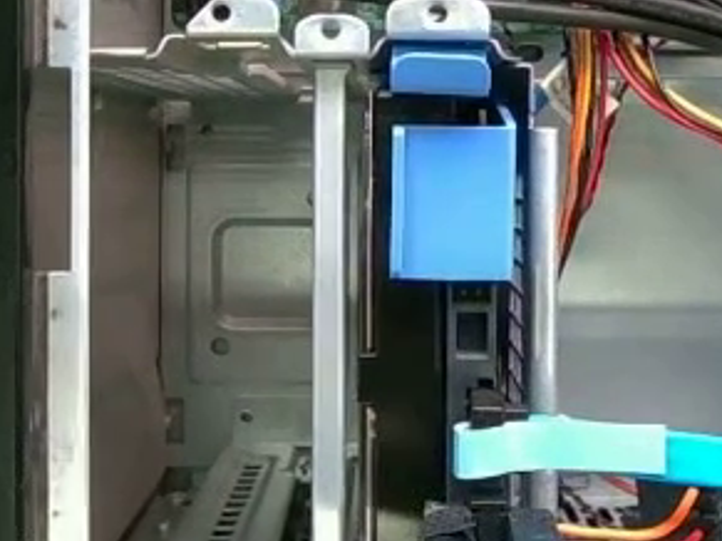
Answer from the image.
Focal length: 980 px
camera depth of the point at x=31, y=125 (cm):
15.1
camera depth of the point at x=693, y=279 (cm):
32.1
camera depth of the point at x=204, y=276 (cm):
32.1
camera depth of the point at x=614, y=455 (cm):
16.1
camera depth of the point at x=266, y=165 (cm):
31.6
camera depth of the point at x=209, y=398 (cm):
32.5
